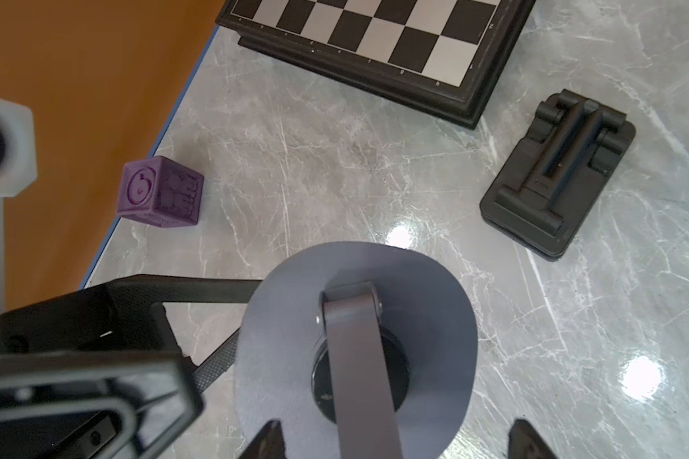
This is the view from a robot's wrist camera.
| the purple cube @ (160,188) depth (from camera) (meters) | 0.38 |
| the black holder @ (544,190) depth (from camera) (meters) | 0.27 |
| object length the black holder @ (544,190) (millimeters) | 111 |
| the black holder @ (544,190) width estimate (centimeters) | 7 |
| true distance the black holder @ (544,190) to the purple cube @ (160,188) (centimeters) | 36 |
